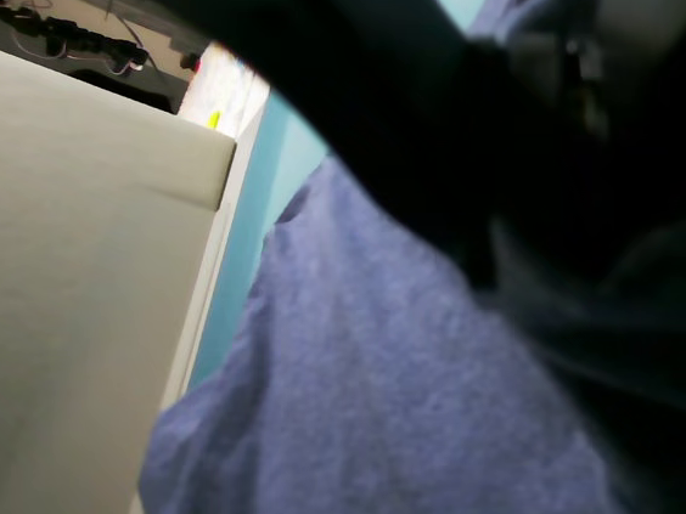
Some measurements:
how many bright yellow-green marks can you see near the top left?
just one
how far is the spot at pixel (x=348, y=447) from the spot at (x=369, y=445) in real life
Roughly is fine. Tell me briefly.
I'd say 1 in.
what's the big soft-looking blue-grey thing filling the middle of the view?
a piece of fabric
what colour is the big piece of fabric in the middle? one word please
blue
